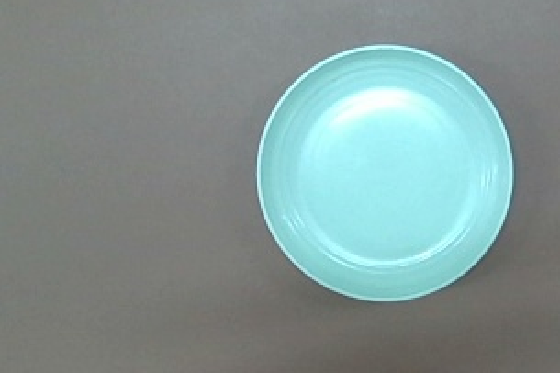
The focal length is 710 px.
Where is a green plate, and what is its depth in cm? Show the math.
Pixel: (384, 173)
Edges: (293, 82), (475, 264)
Size in the image = √((475 - 293)² + (264 - 82)²) = 257 px
Physical size ≈ 19.8 cm
Distance = focal length × physical size / size in the image = 710 × 19.8 / 257 = 54.7 cm
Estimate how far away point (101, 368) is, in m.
0.60
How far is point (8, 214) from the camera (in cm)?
57.8
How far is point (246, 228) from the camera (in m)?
0.58
